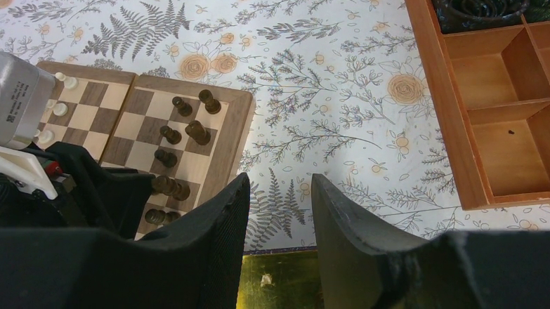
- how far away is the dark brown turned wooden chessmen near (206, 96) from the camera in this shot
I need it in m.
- 0.311m
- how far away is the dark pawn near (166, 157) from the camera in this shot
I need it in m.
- 0.309m
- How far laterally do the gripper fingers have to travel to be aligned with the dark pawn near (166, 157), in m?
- Left by 0.117m
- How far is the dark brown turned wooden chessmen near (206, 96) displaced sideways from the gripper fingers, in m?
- Left by 0.078m
